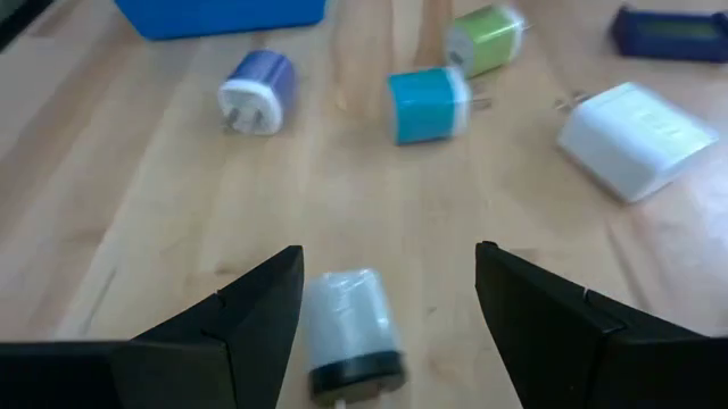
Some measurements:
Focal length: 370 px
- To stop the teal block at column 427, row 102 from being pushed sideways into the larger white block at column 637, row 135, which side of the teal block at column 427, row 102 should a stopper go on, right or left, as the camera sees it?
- Right.
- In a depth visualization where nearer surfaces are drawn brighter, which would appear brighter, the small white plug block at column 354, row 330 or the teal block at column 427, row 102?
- The small white plug block.
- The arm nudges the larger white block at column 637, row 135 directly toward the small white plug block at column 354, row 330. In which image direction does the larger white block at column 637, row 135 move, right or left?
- Left.
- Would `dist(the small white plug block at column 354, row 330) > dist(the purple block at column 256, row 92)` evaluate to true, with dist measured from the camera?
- No.
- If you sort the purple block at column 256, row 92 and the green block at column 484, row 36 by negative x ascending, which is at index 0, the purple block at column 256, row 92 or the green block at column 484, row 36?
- The green block.
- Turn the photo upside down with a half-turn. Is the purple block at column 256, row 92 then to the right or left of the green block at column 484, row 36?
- Right.
